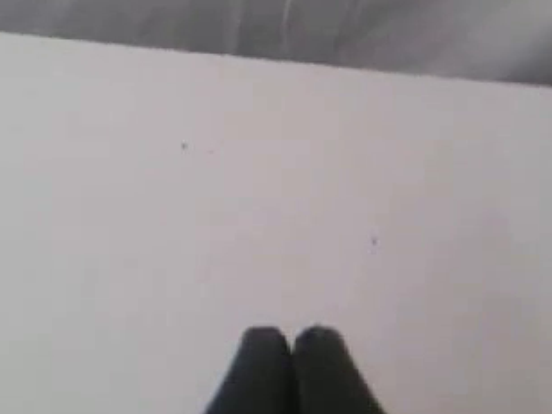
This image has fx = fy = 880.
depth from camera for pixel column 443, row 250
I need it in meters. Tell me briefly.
The estimated depth of pixel column 443, row 250 from the camera is 0.538 m.
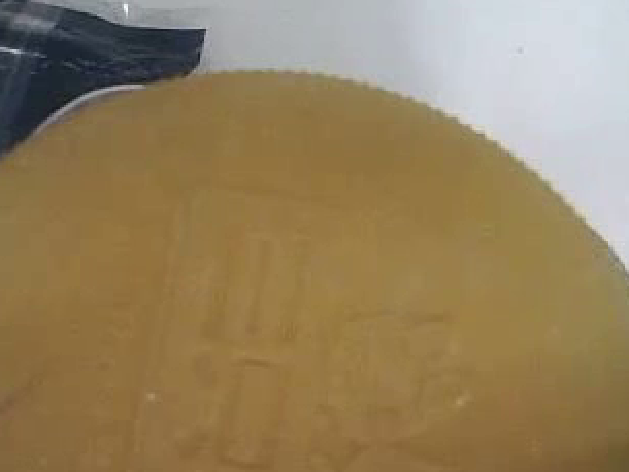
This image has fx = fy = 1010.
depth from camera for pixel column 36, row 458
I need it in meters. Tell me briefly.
The estimated depth of pixel column 36, row 458 from the camera is 0.088 m.
